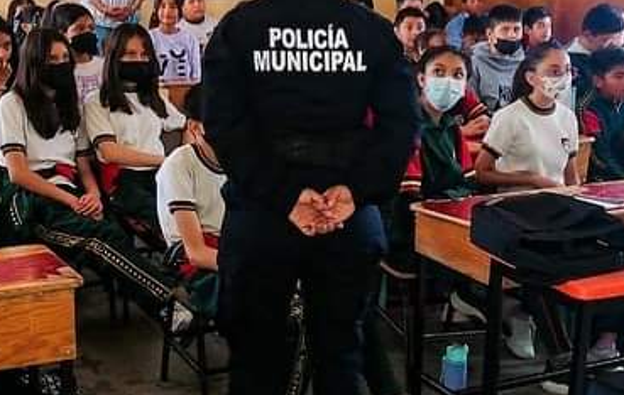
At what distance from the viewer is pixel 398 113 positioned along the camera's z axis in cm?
233

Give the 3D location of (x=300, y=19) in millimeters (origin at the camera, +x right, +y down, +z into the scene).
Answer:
(-27, -399, 2253)

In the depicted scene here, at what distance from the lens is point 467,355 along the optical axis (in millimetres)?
3477

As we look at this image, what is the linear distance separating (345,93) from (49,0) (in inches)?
262

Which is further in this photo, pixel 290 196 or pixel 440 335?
pixel 440 335

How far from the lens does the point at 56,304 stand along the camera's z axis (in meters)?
2.25

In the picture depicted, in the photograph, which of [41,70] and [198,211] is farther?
[41,70]

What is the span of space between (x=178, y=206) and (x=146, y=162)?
91cm

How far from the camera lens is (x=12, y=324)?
2215mm

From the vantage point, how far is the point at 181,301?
302cm

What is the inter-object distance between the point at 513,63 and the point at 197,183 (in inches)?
118

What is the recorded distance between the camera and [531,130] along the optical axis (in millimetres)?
3706

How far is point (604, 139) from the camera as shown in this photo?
14.5ft

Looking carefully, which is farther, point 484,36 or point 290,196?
point 484,36

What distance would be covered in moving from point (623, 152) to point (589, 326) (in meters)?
2.33

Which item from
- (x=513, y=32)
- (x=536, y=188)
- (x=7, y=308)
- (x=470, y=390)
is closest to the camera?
(x=7, y=308)

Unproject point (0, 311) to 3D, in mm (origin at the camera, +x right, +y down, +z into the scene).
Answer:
(-695, 255, 2194)

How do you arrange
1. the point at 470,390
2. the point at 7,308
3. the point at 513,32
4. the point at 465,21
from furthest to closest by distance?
the point at 465,21 → the point at 513,32 → the point at 470,390 → the point at 7,308

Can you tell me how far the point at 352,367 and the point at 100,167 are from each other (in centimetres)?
192

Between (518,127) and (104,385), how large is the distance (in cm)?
177

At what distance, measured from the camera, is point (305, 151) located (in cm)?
226

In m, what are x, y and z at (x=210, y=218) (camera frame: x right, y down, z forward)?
(-0.33, 0.07, 3.24)

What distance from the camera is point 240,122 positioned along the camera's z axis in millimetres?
2264
